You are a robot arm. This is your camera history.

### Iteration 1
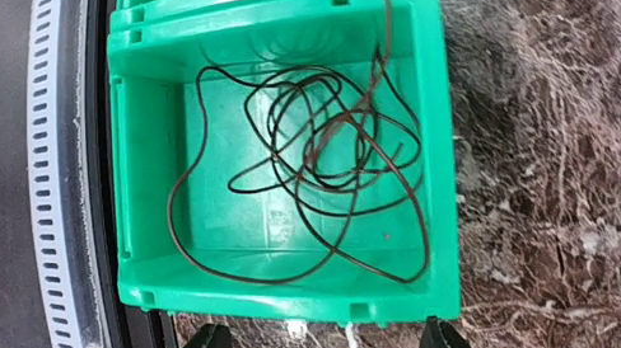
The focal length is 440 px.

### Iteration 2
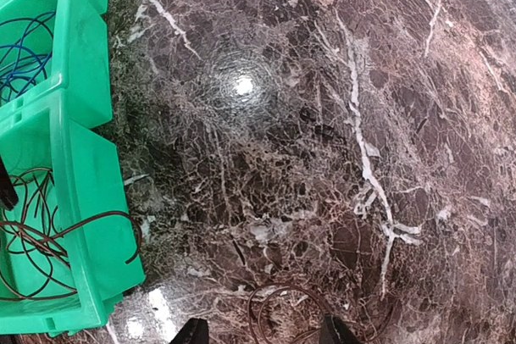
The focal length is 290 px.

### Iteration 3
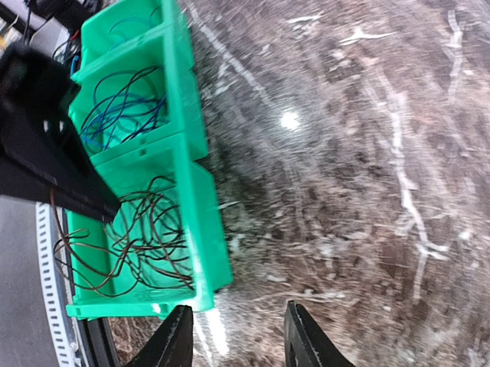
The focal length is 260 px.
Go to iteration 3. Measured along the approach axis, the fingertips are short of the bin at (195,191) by 96 mm.
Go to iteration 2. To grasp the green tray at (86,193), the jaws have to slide left.
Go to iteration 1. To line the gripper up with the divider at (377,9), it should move 18 mm to the right and 59 mm up.
